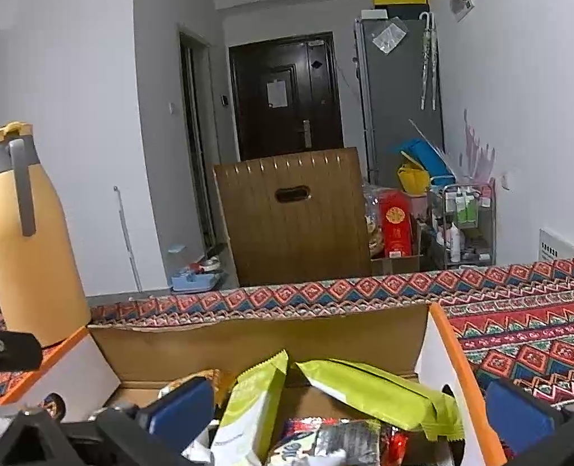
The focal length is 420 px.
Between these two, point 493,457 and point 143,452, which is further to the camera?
point 493,457

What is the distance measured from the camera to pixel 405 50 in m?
2.708

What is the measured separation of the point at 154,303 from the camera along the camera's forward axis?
2.002 ft

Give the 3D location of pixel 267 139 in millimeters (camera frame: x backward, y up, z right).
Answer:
(-4771, 1084, -244)

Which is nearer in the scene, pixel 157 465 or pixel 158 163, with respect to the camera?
pixel 157 465

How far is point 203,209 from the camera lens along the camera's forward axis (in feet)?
12.337

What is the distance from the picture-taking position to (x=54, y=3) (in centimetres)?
246.0

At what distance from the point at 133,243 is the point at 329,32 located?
317.7cm

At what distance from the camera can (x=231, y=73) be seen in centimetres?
462.7

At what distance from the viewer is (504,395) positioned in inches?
4.11

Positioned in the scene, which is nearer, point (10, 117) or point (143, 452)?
point (143, 452)

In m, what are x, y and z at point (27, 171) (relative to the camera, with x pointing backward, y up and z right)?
(-0.455, 0.086, -0.333)

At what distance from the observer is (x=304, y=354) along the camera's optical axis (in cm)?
34.0

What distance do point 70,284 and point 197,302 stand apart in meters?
0.195

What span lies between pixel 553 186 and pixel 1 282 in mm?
1482

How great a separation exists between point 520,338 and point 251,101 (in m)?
4.677

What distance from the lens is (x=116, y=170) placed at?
2708mm

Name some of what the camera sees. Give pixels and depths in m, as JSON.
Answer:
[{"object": "lime-green packet", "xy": [379, 394], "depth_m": 0.240}, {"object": "box", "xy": [455, 361], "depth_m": 0.232}, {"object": "paler green packet", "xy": [252, 406], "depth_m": 0.281}]
